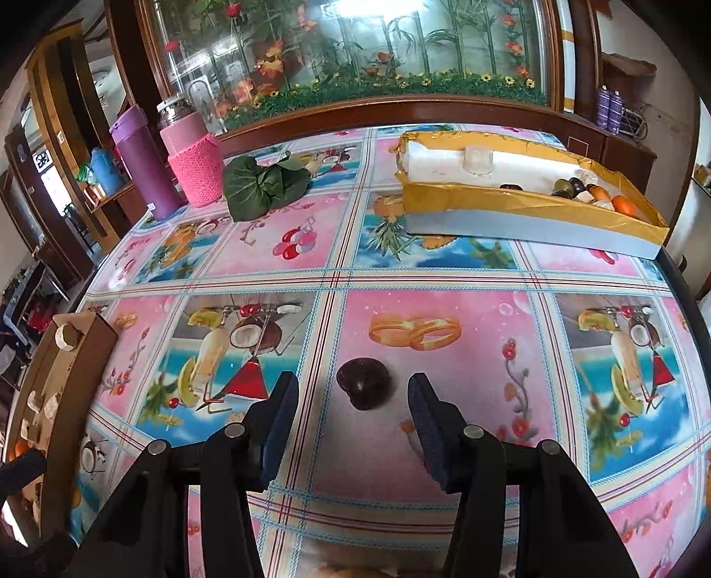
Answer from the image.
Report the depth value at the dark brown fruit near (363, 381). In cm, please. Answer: 12.6
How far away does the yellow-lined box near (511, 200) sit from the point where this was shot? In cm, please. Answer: 16.1
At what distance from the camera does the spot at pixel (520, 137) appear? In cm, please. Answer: 30.4
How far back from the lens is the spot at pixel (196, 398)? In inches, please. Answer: 6.0
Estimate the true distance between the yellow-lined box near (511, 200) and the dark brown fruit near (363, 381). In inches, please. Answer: 6.3
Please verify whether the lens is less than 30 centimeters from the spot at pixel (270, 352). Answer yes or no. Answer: yes
